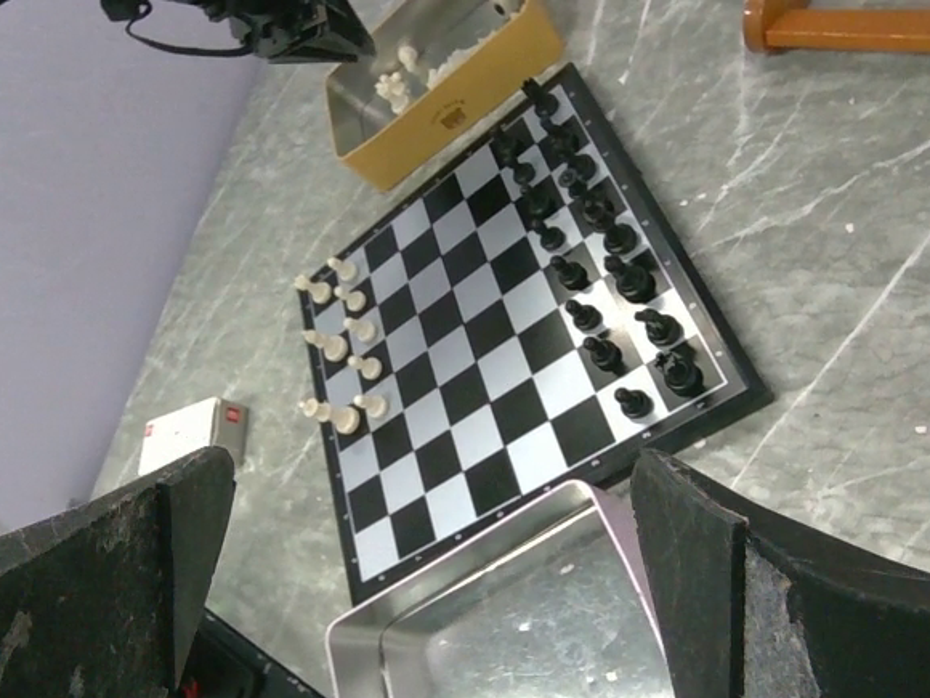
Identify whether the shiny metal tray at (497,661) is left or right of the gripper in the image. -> Right
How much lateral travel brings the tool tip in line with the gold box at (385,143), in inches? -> 2.0 in to the left
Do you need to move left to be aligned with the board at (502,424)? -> No
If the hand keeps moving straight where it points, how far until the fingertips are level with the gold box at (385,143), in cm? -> Around 40.8 cm
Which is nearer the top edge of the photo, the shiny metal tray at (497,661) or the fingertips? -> The fingertips
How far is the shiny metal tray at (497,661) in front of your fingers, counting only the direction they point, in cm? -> Around 4.9 cm
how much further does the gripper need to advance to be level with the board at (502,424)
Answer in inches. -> Around 6.7 in
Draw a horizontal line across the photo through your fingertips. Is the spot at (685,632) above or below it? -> Below
